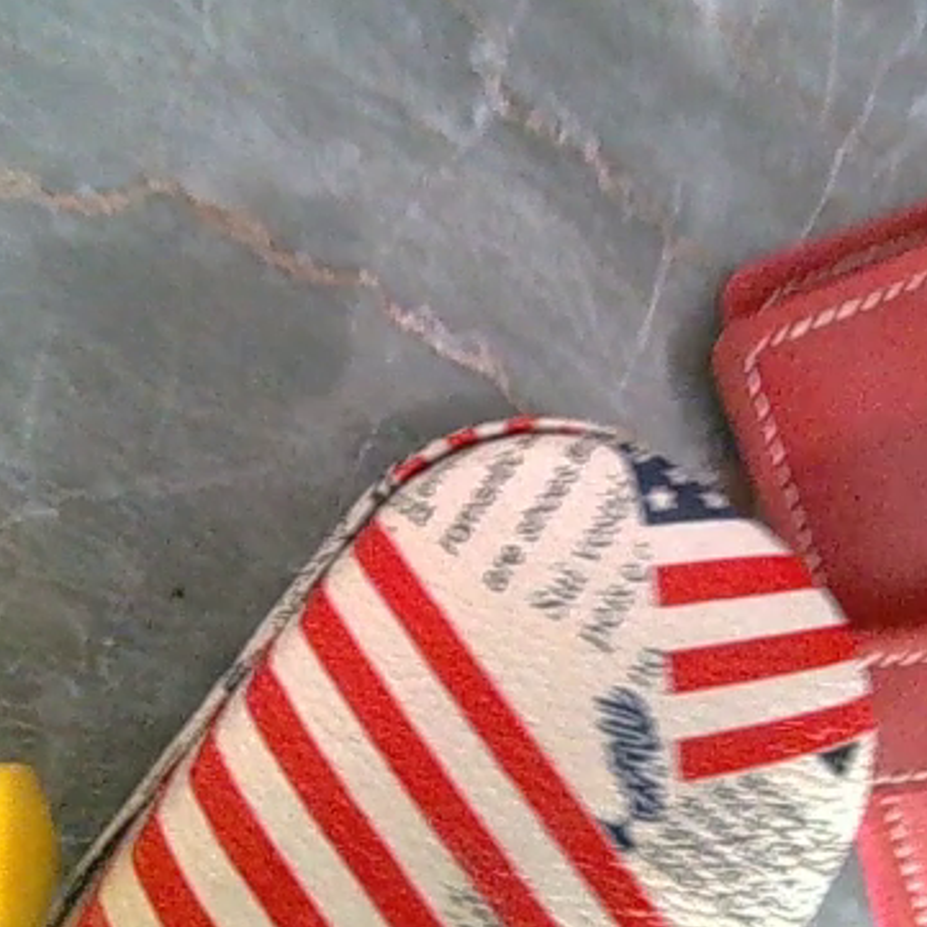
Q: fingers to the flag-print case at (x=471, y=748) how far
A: 0.012 meters.
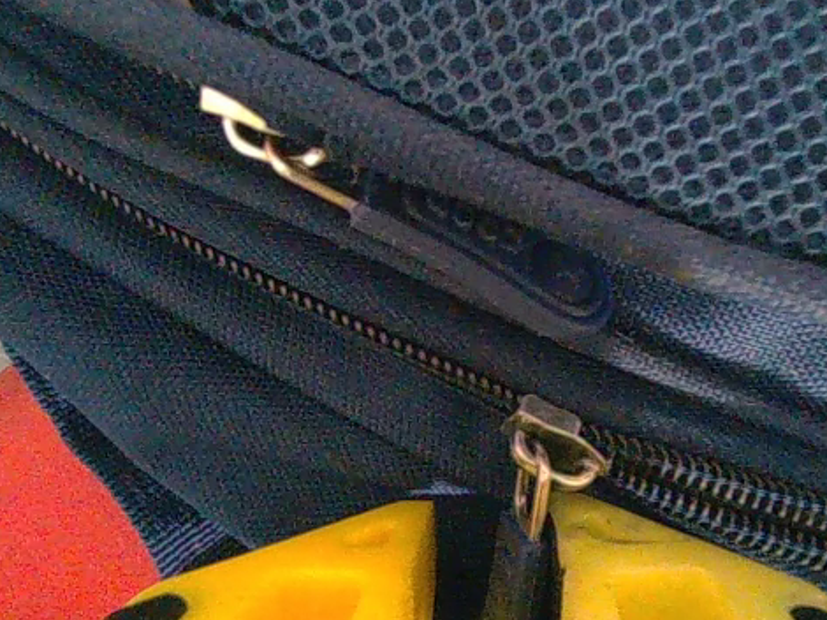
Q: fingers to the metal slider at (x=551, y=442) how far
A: 0.023 meters.
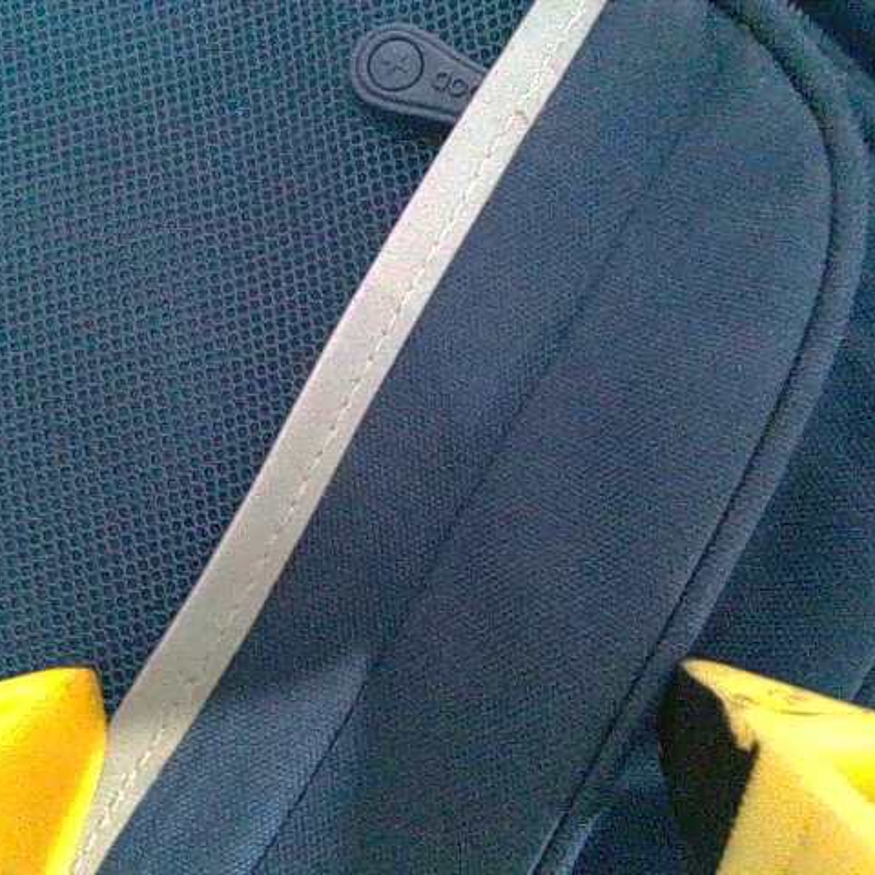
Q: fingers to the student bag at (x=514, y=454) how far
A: 0.038 meters.
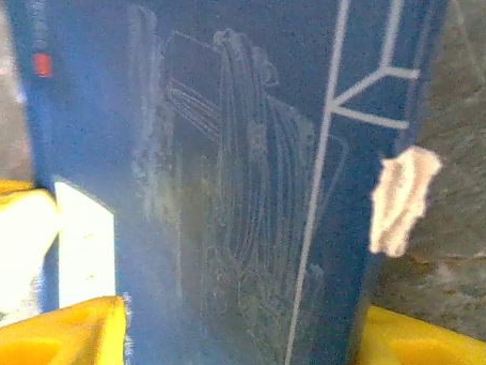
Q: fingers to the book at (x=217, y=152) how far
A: 0.038 meters.
